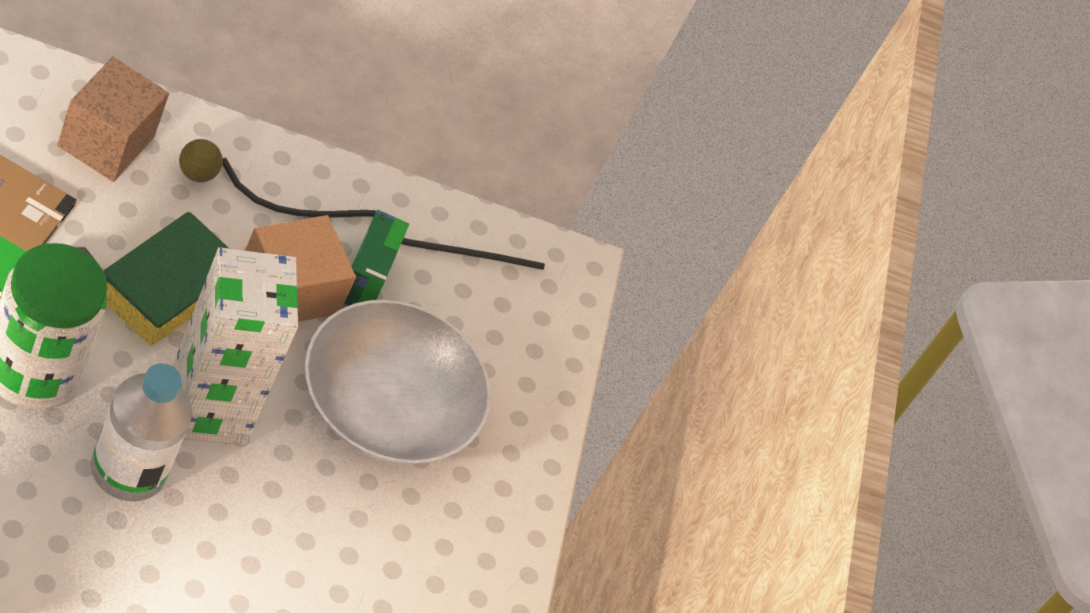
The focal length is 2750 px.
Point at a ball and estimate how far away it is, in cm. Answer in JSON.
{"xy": [201, 160], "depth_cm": 250.2}
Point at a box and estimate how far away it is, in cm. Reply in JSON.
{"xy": [376, 257], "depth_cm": 248.3}
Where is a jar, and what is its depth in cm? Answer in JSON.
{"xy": [49, 324], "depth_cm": 223.8}
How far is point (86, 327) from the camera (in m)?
2.257
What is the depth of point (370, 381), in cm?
246.3
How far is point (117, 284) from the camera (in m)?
2.396
